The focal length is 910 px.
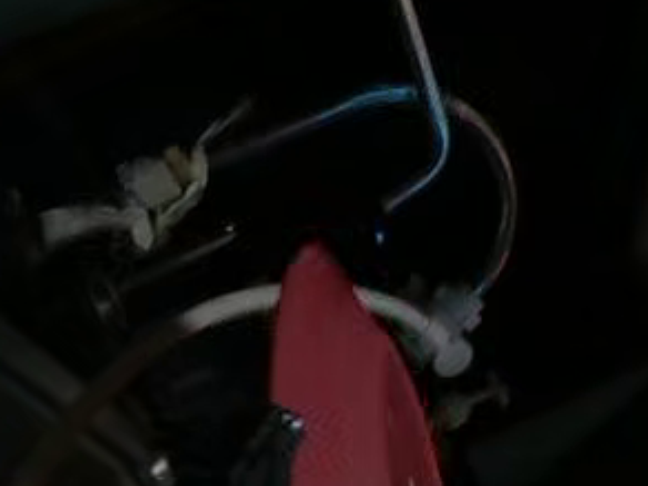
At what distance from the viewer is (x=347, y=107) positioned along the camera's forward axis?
1.699 feet

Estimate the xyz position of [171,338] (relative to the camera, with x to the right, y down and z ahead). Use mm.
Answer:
(-66, 43, 409)

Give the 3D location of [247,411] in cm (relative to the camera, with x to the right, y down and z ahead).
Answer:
(-0.8, 1.9, 10.1)

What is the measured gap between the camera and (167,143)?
21.09 inches

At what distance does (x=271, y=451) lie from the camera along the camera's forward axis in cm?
9.6

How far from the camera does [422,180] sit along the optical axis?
0.373 meters

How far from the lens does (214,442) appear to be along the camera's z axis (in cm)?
9.6

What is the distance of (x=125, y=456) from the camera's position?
1.943 feet

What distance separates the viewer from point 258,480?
9.1 cm

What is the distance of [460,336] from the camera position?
0.559 metres

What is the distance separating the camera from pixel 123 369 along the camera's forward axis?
0.413 metres
